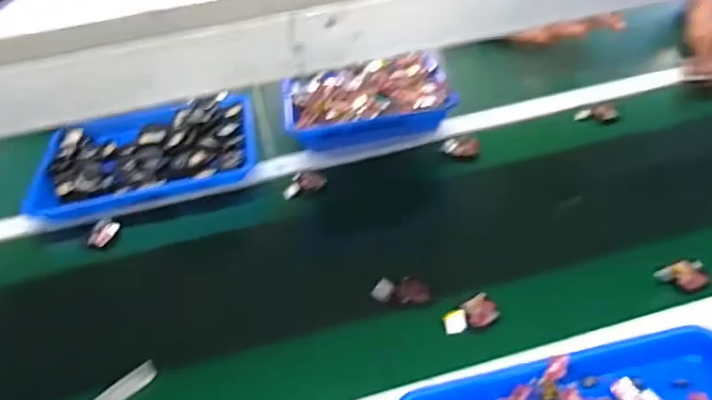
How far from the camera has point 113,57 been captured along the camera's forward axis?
1.057 feet

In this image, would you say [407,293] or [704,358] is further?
[407,293]

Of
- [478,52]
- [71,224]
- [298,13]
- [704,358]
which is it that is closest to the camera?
[298,13]

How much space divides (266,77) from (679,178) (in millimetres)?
754

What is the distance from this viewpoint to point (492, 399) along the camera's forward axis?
0.540 m

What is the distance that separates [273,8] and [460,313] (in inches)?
16.47

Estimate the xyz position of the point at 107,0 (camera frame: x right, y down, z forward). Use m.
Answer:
(-0.137, -0.110, 0.311)

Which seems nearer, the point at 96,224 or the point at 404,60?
the point at 96,224

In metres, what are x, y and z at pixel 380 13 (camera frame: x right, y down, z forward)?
(0.014, -0.109, 0.330)

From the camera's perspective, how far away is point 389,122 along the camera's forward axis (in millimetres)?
805

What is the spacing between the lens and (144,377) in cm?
60.6

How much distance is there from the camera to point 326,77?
3.102 ft

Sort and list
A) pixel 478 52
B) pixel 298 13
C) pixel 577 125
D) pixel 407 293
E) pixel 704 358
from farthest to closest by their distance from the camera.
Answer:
pixel 478 52 → pixel 577 125 → pixel 407 293 → pixel 704 358 → pixel 298 13

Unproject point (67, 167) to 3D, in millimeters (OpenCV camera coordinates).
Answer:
(-431, -50, 852)

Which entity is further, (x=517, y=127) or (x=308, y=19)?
(x=517, y=127)

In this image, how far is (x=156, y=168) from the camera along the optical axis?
0.839 metres

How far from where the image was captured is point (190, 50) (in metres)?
0.330

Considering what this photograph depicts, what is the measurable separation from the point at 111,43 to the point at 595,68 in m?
1.028

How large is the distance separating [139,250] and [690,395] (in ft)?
2.182

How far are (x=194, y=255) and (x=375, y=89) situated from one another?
0.345 meters

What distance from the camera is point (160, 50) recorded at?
0.326m

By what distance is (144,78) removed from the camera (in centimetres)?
33.9

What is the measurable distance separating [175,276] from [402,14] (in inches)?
21.98
